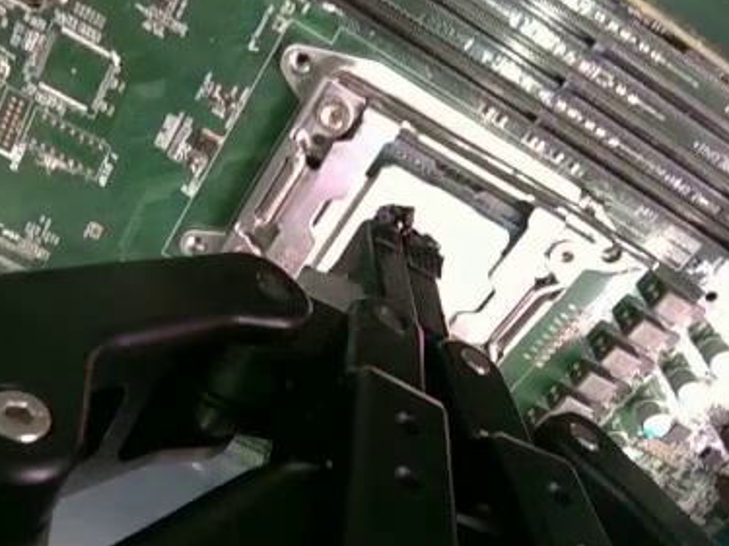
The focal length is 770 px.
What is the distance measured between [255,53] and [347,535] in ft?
0.446

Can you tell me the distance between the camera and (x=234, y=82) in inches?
7.26

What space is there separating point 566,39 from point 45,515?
0.493ft

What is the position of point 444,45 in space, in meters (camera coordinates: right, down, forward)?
(0.018, -0.051, 0.177)

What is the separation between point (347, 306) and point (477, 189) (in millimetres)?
78

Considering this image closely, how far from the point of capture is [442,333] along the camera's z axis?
0.444 feet

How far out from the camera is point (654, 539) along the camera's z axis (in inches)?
3.99

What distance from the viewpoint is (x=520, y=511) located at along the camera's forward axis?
8.8 cm

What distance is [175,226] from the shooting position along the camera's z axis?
203 millimetres

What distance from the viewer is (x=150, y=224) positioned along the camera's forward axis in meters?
0.202

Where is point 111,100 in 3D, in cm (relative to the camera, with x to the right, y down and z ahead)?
(-6.2, -4.2, 18.7)

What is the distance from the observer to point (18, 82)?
18.4 centimetres

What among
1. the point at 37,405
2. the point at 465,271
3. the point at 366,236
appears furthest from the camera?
the point at 465,271

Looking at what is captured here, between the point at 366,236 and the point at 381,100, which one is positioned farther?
the point at 381,100

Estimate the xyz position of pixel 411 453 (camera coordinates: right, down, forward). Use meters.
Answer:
(0.005, 0.021, 0.087)

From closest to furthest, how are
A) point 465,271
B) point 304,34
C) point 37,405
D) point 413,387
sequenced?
point 37,405, point 413,387, point 304,34, point 465,271

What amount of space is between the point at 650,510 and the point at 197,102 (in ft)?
0.445

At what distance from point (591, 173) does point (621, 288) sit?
3.7cm

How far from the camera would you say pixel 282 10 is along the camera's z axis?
0.176 meters

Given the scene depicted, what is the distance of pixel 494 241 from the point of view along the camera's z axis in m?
0.197

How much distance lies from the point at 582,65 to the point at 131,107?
0.351 feet

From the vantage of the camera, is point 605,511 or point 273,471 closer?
point 273,471

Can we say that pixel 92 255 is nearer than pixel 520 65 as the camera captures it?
No
